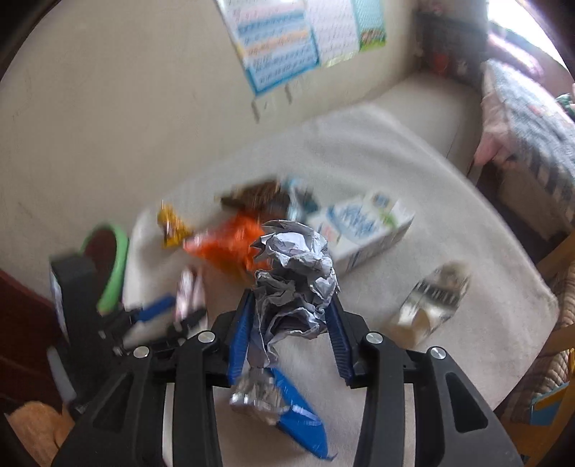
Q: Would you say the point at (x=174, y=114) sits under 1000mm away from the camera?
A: Yes
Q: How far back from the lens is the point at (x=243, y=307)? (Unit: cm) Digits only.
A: 9.7
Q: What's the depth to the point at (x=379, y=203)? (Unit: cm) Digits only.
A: 21.3
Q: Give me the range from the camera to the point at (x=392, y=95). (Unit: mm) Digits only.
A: 1198
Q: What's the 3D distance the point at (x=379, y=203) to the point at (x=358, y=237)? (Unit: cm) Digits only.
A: 5.4
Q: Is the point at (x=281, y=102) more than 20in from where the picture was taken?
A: Yes
